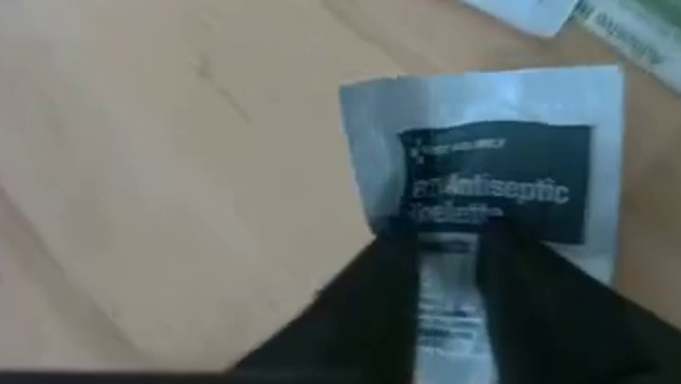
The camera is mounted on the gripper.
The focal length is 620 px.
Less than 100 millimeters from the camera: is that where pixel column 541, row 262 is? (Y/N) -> Y
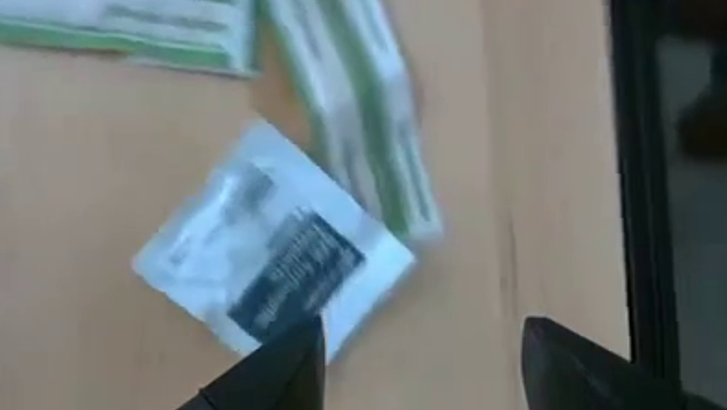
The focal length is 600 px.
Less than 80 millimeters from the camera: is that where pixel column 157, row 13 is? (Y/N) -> N
